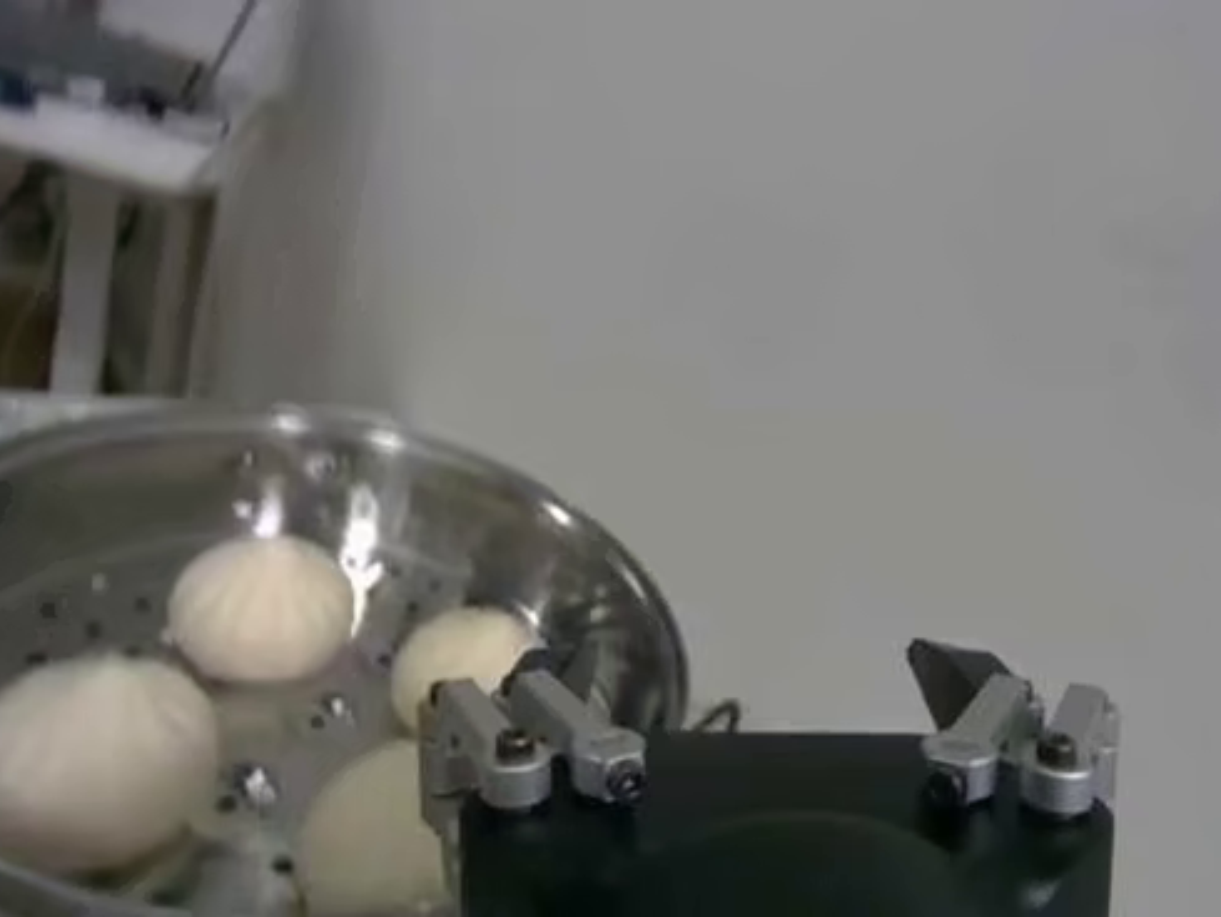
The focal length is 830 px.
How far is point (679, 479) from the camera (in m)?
0.65
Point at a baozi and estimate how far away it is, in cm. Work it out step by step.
Position in the image: (262, 606)
Endpoints: (260, 539), (260, 684)
Apparent size = 684 - 539 = 145 px
True size ~ 6.3 cm
Distance = focal length * true size / apparent size = 830 * 6.3 / 145 = 36.1 cm
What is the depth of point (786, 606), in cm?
57.6
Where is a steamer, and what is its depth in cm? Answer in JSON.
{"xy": [584, 599], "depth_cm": 40.6}
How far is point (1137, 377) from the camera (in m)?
0.41
